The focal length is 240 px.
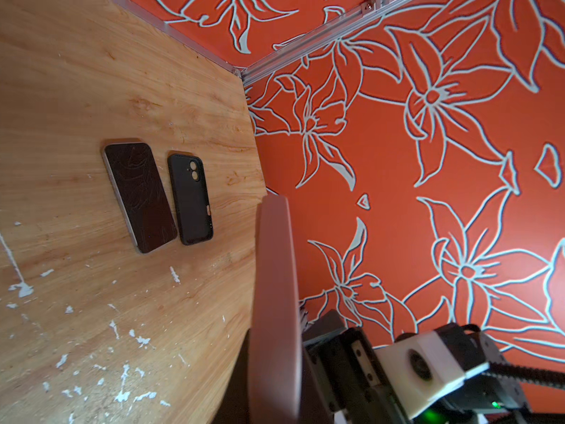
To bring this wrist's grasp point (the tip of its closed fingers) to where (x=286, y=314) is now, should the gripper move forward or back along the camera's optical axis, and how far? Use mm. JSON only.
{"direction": "back", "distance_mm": 31}

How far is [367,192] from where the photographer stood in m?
0.68

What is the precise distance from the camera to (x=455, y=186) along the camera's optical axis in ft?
1.96

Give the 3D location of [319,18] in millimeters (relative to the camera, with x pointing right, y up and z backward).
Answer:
(92, 456, -591)

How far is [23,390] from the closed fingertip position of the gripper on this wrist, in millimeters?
271

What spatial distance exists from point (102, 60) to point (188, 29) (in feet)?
0.84

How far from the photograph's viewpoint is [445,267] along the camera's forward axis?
2.088 feet

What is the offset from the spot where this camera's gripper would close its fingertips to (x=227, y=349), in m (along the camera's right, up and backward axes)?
(-0.096, -0.192, -0.353)

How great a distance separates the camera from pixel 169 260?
36.3 centimetres

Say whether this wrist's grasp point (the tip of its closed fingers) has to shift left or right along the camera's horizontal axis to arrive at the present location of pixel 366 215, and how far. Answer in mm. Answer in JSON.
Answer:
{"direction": "right", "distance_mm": 241}

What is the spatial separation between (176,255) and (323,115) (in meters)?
0.54

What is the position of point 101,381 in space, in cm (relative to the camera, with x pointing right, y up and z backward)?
(-20.3, -17.7, -25.9)

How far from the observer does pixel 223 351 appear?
1.432 feet

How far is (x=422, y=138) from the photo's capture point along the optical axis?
23.86 inches

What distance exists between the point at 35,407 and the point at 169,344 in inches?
5.73

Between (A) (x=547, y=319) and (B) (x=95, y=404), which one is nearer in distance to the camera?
(B) (x=95, y=404)

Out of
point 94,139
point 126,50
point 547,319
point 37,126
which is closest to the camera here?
point 37,126

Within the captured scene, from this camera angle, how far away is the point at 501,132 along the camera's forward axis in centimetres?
54.9

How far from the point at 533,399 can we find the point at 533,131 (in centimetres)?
58.1

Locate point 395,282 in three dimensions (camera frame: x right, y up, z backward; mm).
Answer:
(310, -181, -688)

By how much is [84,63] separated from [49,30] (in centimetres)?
4.1

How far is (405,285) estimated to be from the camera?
0.68m

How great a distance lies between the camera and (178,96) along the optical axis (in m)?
0.44

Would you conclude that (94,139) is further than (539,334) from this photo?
No

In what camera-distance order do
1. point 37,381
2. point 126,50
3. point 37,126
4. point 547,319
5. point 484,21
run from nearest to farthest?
point 37,381 < point 37,126 < point 126,50 < point 484,21 < point 547,319

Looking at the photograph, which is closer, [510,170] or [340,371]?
[340,371]

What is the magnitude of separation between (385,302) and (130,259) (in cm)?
66.2
